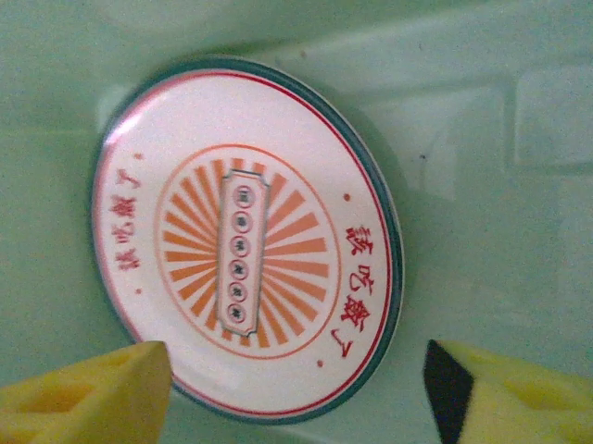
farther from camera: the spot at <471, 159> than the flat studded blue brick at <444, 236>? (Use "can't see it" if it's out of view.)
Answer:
can't see it
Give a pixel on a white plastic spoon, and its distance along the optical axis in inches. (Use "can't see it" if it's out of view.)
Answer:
can't see it
